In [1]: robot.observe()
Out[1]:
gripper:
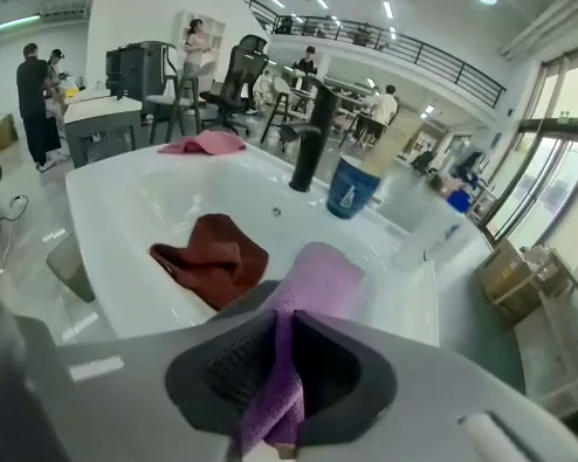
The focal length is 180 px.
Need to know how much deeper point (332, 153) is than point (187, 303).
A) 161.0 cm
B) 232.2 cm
B
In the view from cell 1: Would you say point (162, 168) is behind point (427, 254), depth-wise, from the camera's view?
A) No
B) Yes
B
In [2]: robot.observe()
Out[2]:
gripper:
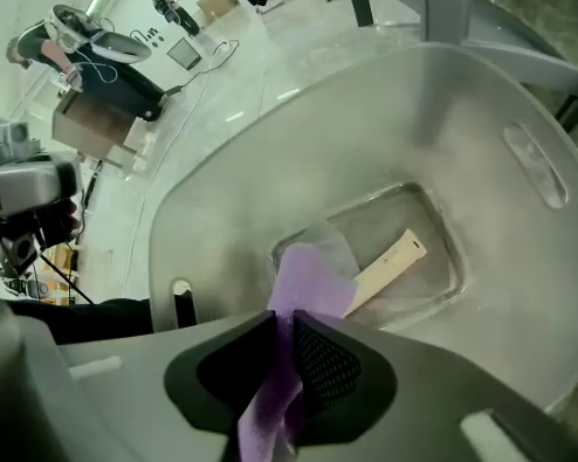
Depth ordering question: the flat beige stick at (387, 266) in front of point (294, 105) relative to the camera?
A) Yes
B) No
B
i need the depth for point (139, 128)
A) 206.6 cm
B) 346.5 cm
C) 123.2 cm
C
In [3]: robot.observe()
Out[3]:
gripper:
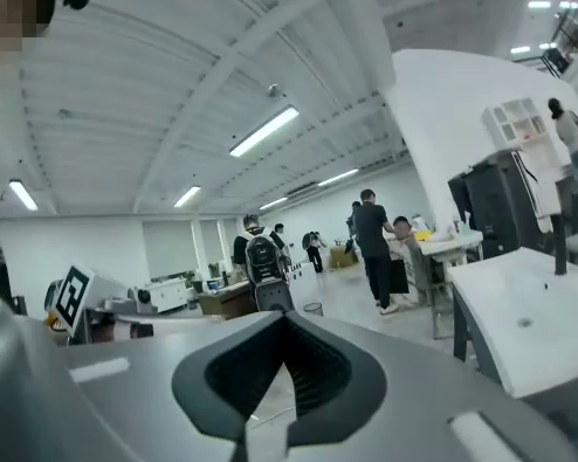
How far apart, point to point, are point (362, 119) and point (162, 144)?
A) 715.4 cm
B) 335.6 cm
B
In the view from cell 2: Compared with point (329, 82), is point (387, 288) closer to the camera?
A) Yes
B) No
B
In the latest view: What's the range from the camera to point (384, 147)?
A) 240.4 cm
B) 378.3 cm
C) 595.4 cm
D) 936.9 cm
B
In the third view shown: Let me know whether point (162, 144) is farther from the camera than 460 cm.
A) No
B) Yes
A
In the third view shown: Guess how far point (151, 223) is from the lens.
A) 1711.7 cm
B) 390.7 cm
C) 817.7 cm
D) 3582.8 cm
B
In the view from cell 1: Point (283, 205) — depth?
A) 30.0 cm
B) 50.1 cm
A
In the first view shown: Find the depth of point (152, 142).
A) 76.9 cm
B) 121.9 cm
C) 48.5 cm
B
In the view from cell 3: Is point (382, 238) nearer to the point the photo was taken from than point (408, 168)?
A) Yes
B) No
A
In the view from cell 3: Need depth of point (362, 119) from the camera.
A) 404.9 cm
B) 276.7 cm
B
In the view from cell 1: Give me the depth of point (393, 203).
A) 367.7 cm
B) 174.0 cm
B
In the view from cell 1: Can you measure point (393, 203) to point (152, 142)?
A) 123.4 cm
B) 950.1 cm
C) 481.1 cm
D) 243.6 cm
D
